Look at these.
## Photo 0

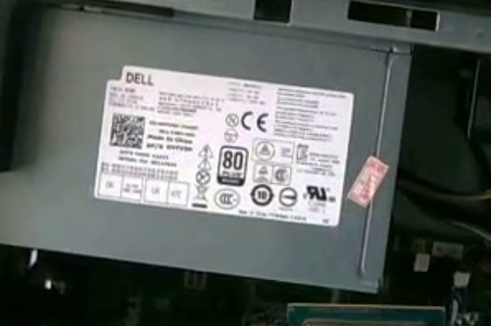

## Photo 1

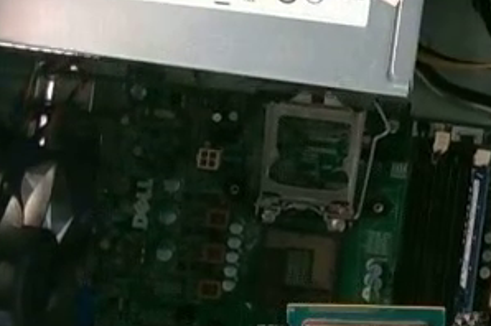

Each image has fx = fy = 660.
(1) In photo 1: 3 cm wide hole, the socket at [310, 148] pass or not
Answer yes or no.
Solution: No.
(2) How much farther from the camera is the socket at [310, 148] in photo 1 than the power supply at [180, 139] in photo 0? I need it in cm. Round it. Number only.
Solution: 13
